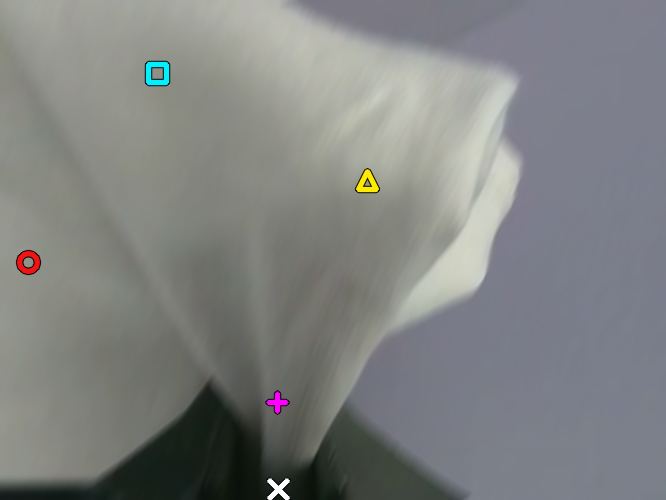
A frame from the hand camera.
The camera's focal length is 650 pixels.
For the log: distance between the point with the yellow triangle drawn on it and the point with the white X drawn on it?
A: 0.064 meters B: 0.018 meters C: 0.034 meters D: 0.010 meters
A
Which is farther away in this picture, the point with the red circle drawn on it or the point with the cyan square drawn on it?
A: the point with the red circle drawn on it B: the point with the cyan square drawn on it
A
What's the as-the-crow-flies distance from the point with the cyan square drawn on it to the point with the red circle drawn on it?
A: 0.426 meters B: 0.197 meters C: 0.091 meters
C
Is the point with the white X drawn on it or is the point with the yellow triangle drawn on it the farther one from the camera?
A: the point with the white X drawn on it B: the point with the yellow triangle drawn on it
B
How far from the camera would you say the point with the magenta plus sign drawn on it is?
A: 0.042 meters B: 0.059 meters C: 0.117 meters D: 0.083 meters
C
